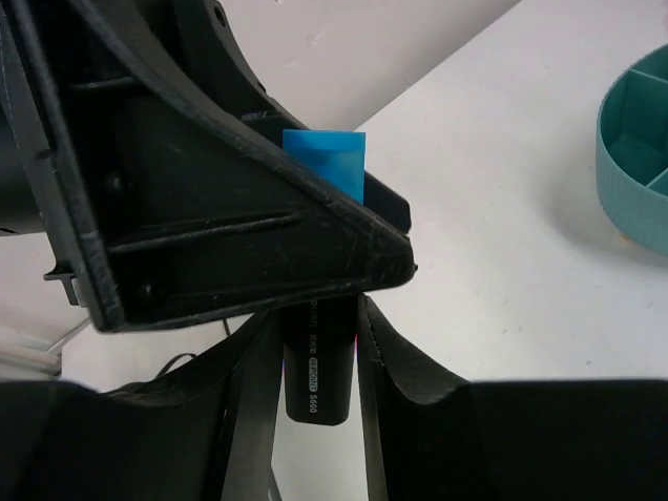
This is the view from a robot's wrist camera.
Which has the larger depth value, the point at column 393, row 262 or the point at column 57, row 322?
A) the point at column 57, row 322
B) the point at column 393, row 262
A) the point at column 57, row 322
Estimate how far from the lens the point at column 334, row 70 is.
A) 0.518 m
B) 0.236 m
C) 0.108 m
A) 0.518 m
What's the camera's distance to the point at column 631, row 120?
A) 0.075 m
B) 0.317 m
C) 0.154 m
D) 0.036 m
B) 0.317 m
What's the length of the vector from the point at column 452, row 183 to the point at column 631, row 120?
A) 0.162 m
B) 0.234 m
A) 0.162 m
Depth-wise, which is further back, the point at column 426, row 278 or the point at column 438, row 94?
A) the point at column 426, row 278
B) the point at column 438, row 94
B) the point at column 438, row 94
